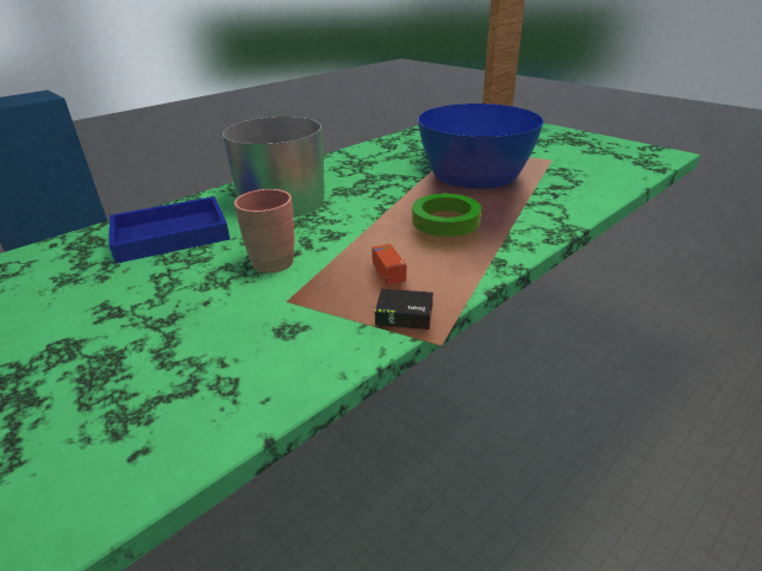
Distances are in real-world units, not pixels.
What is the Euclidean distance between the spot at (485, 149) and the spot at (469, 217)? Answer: 157 millimetres.
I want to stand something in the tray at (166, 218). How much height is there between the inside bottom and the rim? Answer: 22 millimetres.
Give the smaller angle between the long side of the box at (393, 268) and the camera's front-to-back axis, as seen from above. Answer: 18°.
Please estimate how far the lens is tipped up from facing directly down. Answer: 57°.
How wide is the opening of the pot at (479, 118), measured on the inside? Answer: 221 millimetres.
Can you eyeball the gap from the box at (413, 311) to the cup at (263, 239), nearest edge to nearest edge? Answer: 149 millimetres.
